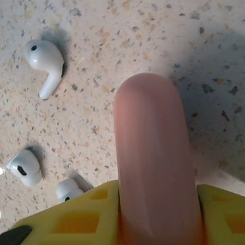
Distance from the end of the fingers to the pink charging case located at x=147, y=129, please. Write numbers in words. three centimetres
